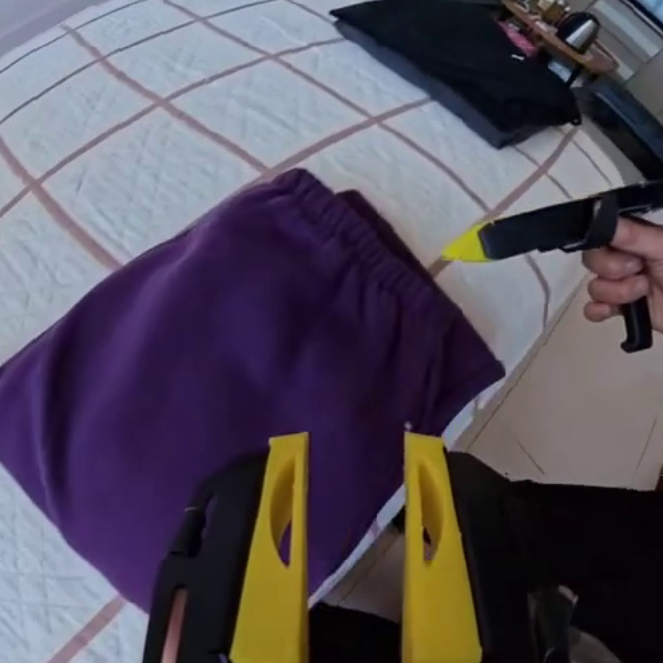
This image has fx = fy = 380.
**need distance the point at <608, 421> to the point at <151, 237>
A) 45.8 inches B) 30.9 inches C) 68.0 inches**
C

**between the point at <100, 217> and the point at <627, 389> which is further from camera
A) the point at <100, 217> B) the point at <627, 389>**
B

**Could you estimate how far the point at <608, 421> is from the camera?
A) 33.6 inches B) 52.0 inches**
B

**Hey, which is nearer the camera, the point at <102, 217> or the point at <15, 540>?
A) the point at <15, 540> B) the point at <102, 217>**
A

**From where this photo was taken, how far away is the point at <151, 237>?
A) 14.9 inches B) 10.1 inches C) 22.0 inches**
A

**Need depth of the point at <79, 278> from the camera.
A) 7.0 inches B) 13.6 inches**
B

